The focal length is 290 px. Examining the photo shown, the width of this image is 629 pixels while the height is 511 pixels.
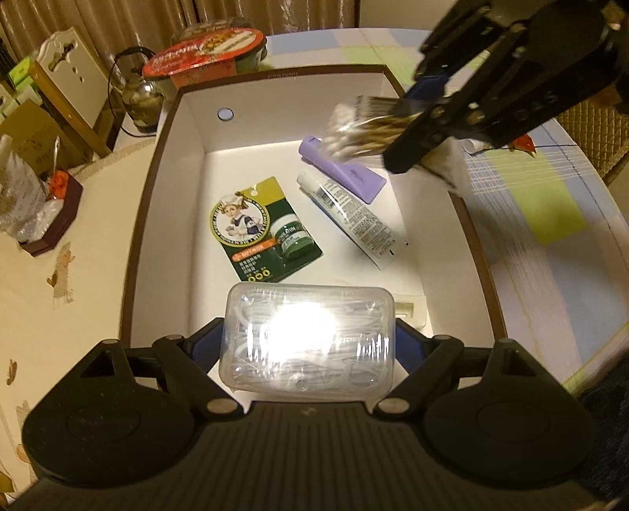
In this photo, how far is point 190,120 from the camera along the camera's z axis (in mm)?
284

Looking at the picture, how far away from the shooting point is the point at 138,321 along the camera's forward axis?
0.566 feet

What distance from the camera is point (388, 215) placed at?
313 mm

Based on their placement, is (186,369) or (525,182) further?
(525,182)

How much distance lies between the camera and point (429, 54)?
13.7cm

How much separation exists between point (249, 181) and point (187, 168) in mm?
80

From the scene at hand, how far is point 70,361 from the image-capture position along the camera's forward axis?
516 millimetres

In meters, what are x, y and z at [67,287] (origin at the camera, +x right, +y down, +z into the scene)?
(-0.650, 0.062, 0.588)

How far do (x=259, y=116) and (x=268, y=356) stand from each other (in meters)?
0.298

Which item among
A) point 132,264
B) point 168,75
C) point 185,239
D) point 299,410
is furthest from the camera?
point 168,75

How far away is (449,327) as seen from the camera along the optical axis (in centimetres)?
20.9

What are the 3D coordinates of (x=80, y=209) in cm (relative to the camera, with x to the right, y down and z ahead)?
(-69.9, -16.7, 68.3)

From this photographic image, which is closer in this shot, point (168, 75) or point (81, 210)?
point (168, 75)

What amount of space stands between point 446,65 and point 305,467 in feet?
0.674

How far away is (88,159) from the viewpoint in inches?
31.33

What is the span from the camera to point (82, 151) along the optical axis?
0.763 m

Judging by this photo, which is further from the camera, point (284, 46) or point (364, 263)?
point (284, 46)

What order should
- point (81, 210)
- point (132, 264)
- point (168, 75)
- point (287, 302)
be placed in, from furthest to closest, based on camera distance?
point (81, 210) > point (168, 75) > point (132, 264) > point (287, 302)

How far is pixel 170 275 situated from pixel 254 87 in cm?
22.3

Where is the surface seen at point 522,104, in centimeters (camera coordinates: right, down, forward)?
(8.1, -6.1, 7.7)

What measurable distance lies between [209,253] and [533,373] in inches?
11.32

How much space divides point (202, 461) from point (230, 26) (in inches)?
23.27

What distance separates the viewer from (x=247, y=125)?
0.331 m
